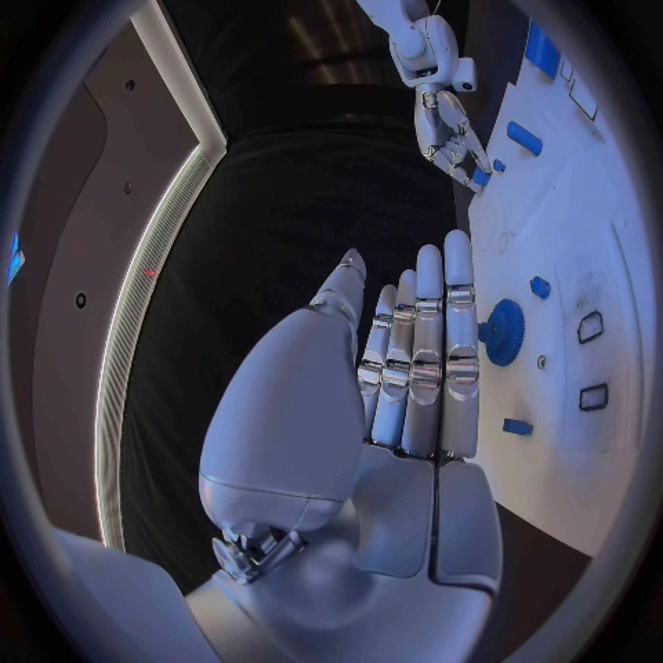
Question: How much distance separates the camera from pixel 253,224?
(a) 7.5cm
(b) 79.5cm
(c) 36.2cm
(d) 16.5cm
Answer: b

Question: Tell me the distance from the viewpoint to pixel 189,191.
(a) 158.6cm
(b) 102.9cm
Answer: b

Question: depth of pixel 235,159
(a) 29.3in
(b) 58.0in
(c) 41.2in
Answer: c

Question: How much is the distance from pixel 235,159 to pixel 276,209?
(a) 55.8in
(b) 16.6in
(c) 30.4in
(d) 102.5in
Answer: c

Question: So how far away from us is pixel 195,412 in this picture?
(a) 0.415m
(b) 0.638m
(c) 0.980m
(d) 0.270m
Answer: b

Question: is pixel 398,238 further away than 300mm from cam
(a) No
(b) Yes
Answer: b

